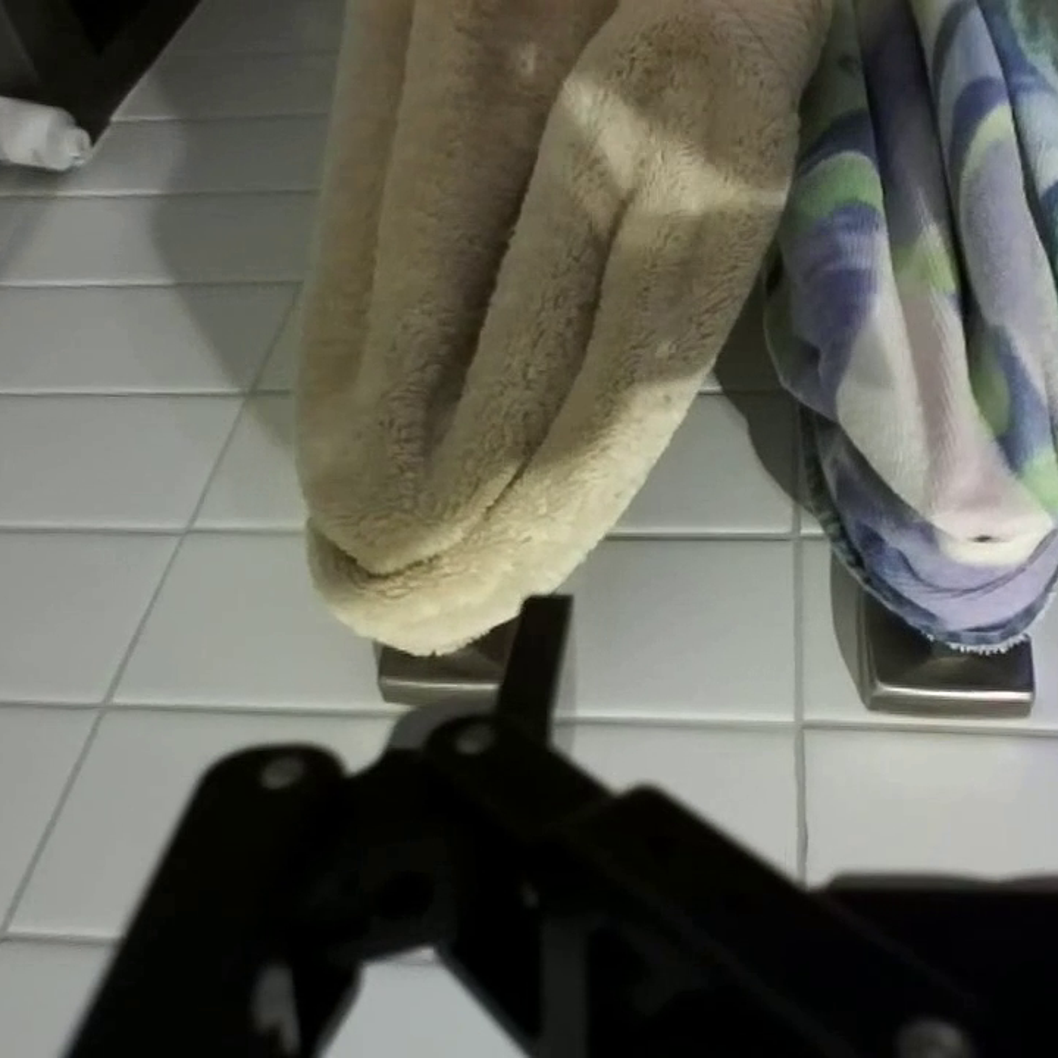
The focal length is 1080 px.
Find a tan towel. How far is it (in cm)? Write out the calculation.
Pixel: (567, 130)
Endpoints: (312, 281), (722, 341)
Apparent size = √((722 − 312)² + (341 − 281)²) = 414 px
True size ≈ 13.1 cm
Depth = focal length × true size / apparent size = 1080 × 13.1 / 414 = 34.2 cm
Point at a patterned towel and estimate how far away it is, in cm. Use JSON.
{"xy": [933, 288], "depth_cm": 30.9}
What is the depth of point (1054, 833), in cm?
30.6
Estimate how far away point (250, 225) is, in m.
0.52
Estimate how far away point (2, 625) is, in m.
0.38
